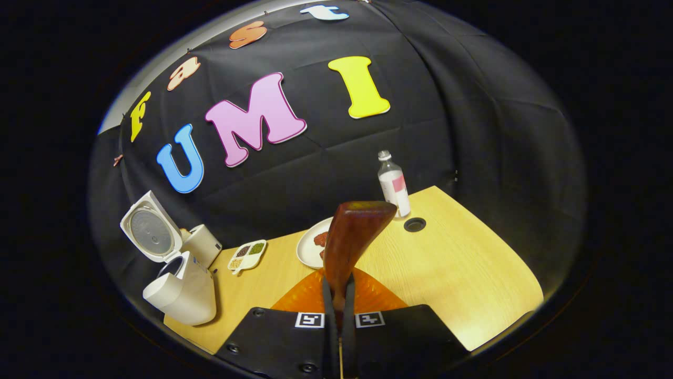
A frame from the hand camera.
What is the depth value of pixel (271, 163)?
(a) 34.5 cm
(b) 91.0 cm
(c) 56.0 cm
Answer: (c)
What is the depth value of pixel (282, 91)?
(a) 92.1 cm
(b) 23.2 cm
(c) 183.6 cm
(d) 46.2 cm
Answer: (d)
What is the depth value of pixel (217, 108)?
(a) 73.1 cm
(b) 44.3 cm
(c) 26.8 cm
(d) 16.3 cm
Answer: (b)
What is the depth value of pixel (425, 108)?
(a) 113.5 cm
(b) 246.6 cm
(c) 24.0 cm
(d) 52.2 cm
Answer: (d)
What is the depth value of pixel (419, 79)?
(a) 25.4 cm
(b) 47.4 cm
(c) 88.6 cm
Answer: (b)
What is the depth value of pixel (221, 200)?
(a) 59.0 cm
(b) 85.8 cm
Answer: (a)
